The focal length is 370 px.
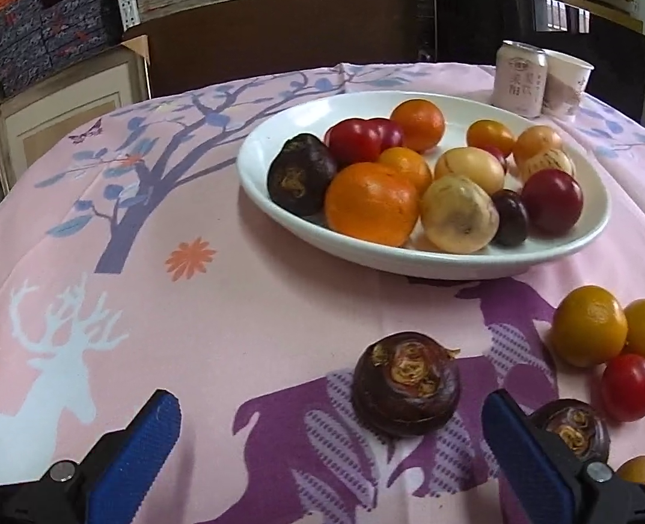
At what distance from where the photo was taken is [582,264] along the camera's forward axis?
0.189m

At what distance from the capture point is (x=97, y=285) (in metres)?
0.202

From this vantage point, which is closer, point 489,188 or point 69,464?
point 69,464

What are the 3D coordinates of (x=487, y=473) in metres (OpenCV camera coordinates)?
(0.062, 0.078, 0.112)

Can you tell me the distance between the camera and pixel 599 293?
0.129m

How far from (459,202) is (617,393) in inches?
4.42

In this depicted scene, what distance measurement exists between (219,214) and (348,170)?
10.5 centimetres

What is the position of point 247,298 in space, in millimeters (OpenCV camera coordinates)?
(-38, 19, 185)

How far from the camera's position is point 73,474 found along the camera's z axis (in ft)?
0.194

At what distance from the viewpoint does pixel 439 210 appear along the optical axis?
0.168 m

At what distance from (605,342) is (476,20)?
3.042 m

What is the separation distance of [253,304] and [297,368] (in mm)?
44

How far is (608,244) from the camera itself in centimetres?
20.2

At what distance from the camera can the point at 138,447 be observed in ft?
0.262

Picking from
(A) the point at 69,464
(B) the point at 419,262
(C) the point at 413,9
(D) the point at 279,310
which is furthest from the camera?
(C) the point at 413,9

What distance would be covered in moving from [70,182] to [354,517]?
1.296 ft

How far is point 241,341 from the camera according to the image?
0.166m

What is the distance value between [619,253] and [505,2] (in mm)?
2748

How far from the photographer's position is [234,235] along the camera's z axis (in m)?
0.222

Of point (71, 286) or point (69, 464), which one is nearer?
point (69, 464)

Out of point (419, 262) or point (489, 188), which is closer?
point (419, 262)

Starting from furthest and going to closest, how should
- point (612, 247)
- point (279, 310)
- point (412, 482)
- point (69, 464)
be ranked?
1. point (612, 247)
2. point (279, 310)
3. point (412, 482)
4. point (69, 464)

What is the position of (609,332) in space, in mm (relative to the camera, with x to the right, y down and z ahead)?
(121, 27, 119)
